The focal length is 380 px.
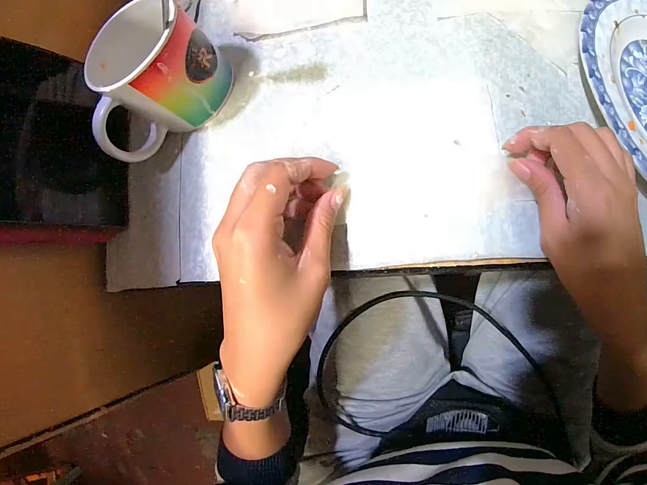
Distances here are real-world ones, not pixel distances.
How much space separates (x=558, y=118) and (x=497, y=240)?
0.108 metres

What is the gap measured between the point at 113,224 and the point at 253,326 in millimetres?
192

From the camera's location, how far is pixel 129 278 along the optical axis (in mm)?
288

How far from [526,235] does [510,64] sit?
0.435 ft

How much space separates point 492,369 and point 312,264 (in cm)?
29.2

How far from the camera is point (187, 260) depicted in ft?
0.906

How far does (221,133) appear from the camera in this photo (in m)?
0.281

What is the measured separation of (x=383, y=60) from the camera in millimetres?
256

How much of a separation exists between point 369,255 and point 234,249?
93 mm

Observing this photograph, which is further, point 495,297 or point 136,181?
point 495,297

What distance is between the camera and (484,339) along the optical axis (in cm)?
40.3

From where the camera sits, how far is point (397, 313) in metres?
0.356

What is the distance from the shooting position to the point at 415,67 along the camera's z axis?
0.250 m

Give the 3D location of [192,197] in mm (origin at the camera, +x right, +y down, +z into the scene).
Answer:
(-103, -37, 281)

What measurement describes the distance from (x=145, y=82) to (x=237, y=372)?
7.49 inches

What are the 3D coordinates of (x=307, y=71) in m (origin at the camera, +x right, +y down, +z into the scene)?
(-0.014, -0.134, 0.269)

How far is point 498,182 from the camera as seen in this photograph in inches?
9.07

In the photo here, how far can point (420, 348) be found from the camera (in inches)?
14.92

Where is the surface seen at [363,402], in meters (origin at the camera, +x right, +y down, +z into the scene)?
(0.042, 0.171, 0.372)
